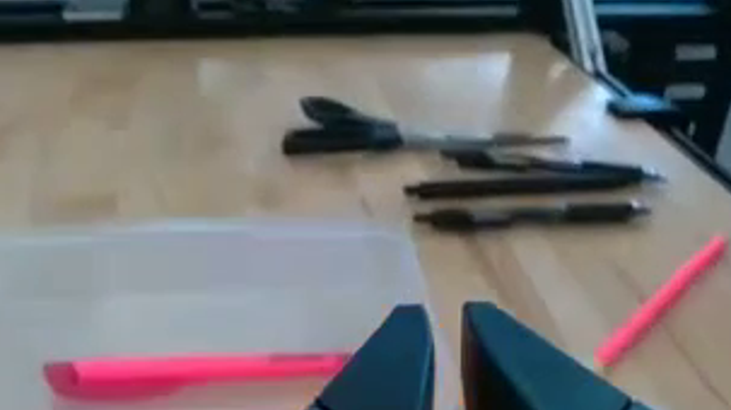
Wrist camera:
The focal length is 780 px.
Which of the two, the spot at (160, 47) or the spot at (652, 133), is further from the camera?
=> spot at (160, 47)
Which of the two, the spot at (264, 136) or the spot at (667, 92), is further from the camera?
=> spot at (667, 92)
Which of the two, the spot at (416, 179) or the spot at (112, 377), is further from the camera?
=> spot at (416, 179)
